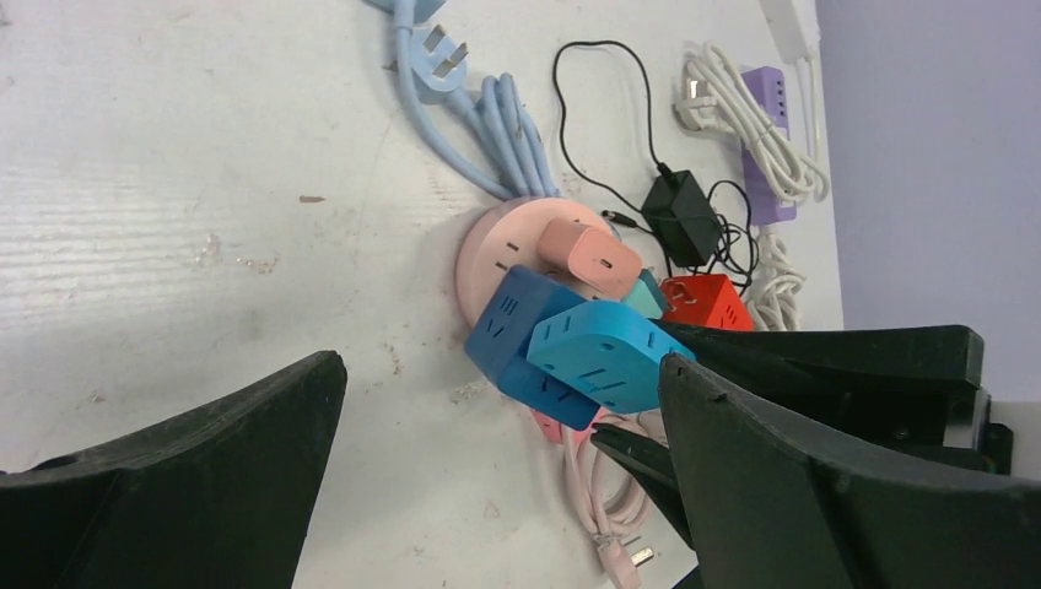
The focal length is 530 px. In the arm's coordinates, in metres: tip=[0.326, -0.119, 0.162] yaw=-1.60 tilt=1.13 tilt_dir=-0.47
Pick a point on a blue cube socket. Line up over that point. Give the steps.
Blue cube socket: at (598, 346)
Where the gripper would land: (306, 349)
Gap right in the image ≈ 0.073 m
Gap up in the image ≈ 0.003 m
Image right, in the arm's axes = (cos(yaw), sin(yaw)) = (cos(-1.60), sin(-1.60)) = (-0.029, -1.000)
Image up, in the arm's axes = (-sin(yaw), cos(yaw)) = (1.000, -0.029)
Move = gap right × image right + gap up × image up = 0.073 × (-0.029, -1.000) + 0.003 × (1.000, -0.029) = (0.001, -0.073) m
Goal = tip + move = (0.326, -0.119) + (0.001, -0.073) = (0.327, -0.192) m
Distance to move = √(0.001² + (-0.073)²) = 0.073 m
Lined up before the move (within 0.02 m)? 0.073 ≥ 0.02, so no
